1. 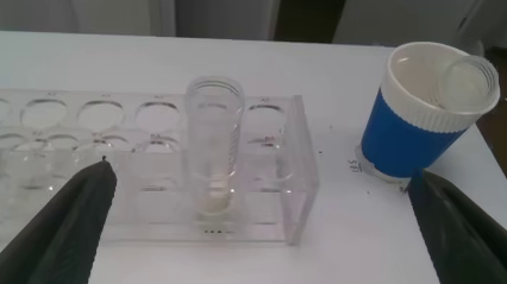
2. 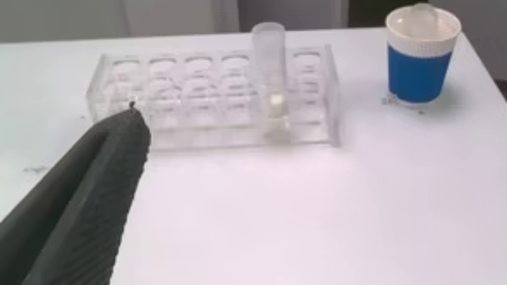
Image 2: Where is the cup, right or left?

right

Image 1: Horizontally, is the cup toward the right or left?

right

